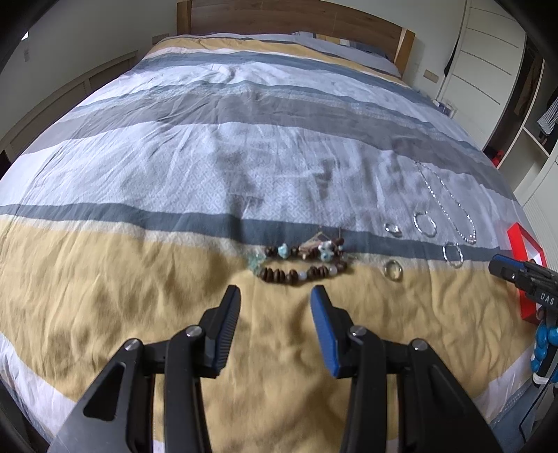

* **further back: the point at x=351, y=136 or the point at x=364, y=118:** The point at x=364, y=118
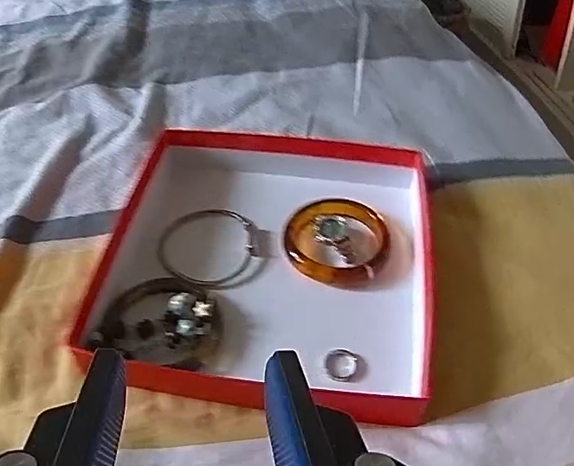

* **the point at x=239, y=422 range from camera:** 0.28 m
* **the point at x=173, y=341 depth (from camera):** 0.32 m
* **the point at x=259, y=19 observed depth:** 0.64 m
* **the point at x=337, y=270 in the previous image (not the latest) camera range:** 0.18 m
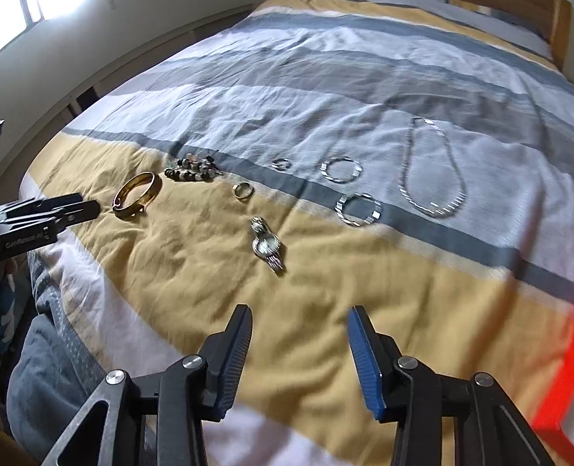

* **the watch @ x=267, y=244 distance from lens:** 0.23 m
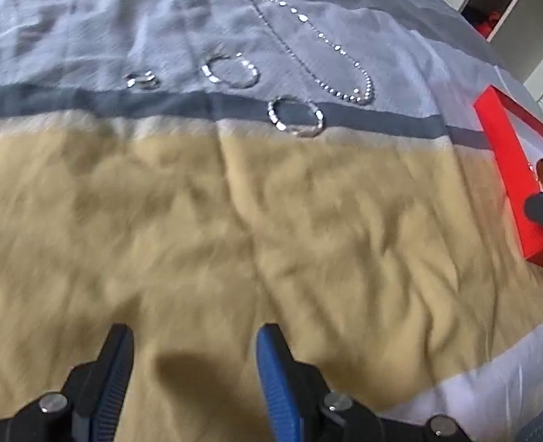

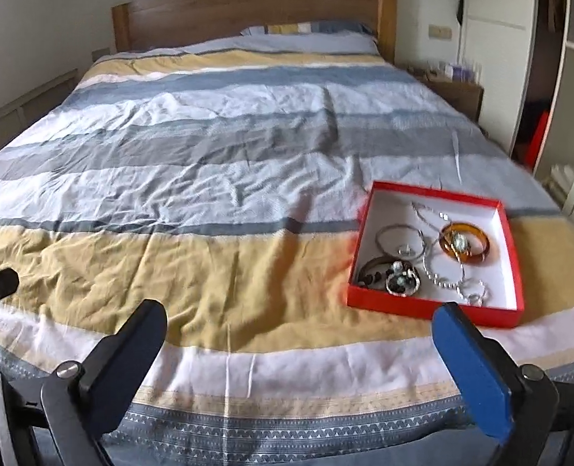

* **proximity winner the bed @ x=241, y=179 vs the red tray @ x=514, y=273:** The red tray
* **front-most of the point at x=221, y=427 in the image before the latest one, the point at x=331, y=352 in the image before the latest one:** The point at x=221, y=427 in the image before the latest one
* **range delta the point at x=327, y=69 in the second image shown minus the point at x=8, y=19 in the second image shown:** -0.15 m
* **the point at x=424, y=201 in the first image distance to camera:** 0.25 m
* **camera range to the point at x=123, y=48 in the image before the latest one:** 0.22 m
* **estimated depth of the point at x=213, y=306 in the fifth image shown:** 0.35 m
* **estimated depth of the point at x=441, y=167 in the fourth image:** 0.27 m
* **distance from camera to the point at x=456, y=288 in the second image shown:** 0.35 m
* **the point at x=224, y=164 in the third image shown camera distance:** 0.30 m
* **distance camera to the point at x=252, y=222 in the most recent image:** 0.46 m
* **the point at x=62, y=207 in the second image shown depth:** 0.40 m
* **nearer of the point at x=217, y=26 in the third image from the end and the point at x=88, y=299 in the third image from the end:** The point at x=88, y=299 in the third image from the end
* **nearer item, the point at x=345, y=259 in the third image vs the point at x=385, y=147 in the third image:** The point at x=345, y=259 in the third image
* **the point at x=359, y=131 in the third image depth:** 0.30 m
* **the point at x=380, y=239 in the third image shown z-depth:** 0.21 m
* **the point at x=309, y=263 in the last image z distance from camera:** 0.40 m
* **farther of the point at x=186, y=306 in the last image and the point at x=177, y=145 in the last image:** The point at x=177, y=145 in the last image
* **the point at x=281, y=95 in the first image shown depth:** 0.40 m
